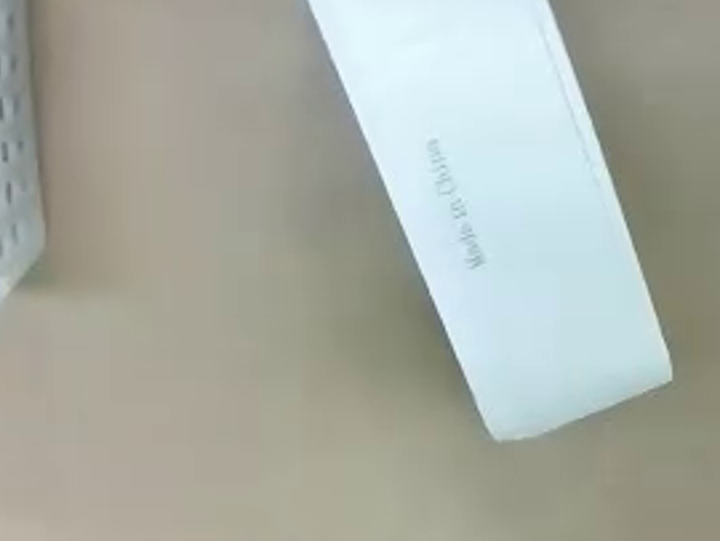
Can you tell me which is farther away, the surface at (476, 339) or the surface at (57, 158)?
The surface at (57, 158), by depth.
Quick one: depth of the surface at (484, 38)?
It's 204mm away.
in the picture how much farther away the surface at (20, 521) is than the surface at (356, 355)
Around 46mm, I think.
What's the depth to the surface at (44, 459)?
Somewhere near 323mm.
